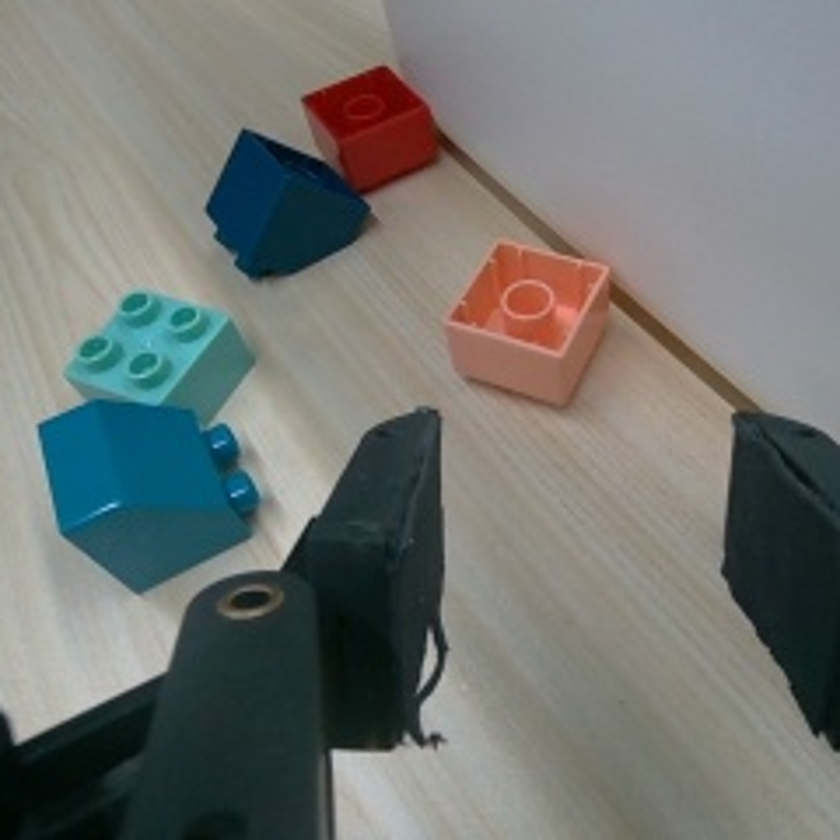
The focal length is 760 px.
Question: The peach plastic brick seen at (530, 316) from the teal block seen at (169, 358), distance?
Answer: about 9.1 cm

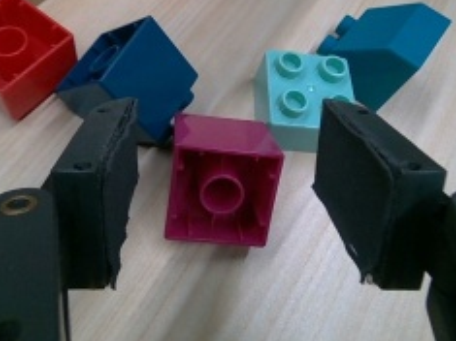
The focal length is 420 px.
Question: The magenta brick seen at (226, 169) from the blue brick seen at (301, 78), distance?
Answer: about 6.3 cm

